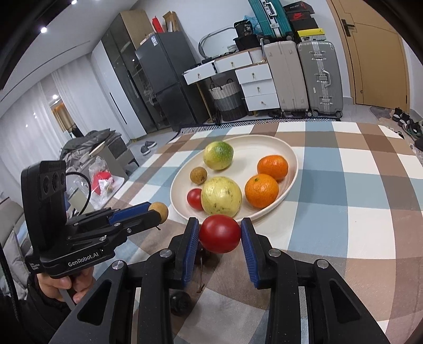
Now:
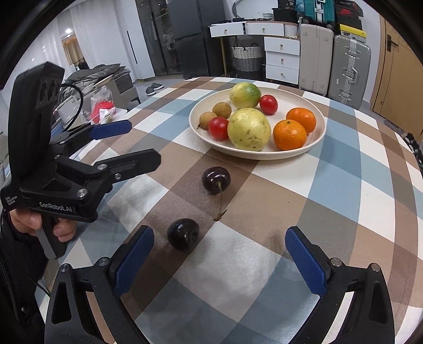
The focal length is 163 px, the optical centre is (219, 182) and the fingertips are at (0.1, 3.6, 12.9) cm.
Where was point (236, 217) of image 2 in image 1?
[221, 282]
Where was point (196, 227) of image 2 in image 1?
[187, 297]
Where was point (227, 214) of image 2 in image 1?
[211, 282]
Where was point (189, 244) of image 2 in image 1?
[182, 311]
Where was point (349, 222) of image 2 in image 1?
[336, 260]
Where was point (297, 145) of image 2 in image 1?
[269, 200]
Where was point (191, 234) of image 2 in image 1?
[180, 304]
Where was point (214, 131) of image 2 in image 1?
[192, 204]
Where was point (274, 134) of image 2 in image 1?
[245, 194]
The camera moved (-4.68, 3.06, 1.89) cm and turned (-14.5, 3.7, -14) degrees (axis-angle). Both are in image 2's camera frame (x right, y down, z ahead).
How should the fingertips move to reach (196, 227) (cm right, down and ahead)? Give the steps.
In image 1: (187, 297)
Lens distortion: too large to triangulate
Estimated depth ≈ 13.8 cm
Right of the camera ≈ -2.0 cm
Down from the camera ≈ 4.0 cm
Offset = (right, down, depth) - fingertips = (-2.0, 4.0, 13.8) - (0.1, 3.6, 12.9) = (-2.1, 0.4, 0.9) cm
Between the fingers? maybe
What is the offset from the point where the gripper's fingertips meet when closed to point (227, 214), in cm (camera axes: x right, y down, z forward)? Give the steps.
In image 1: (211, 282)
Lens distortion: too large to triangulate
Estimated depth ≈ 16.1 cm
Right of the camera = (x - centre x) × depth / focal length = (227 - 219) × 16.1 / 163 = 0.8 cm
Down from the camera = (y - centre y) × depth / focal length = (214 - 182) × 16.1 / 163 = 3.2 cm
Offset = (right, down, depth) - fingertips = (0.8, 3.2, 16.1) - (0.1, 3.6, 12.9) = (0.7, -0.4, 3.2) cm
Between the fingers? no
